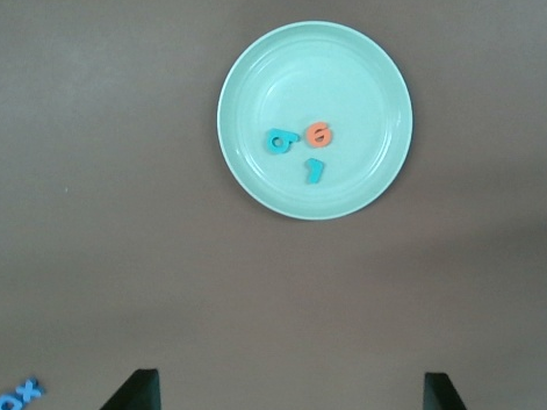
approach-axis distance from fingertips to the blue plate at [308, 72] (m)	0.322
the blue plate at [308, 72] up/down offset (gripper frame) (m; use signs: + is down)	-0.175
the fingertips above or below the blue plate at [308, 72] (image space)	below
